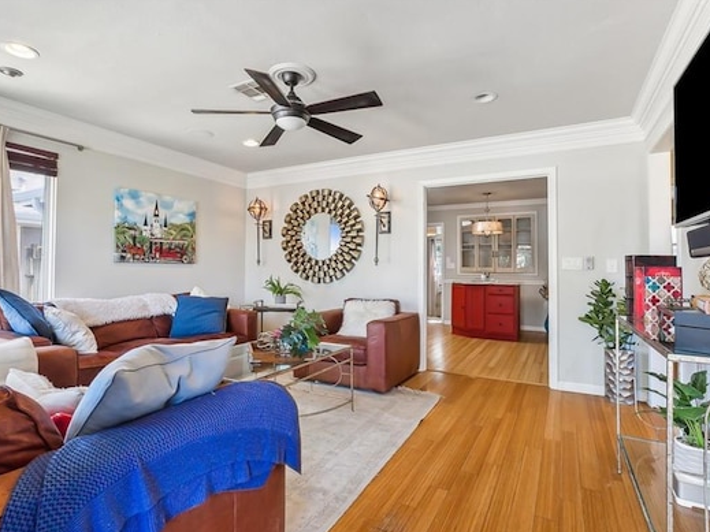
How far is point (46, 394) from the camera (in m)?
1.384
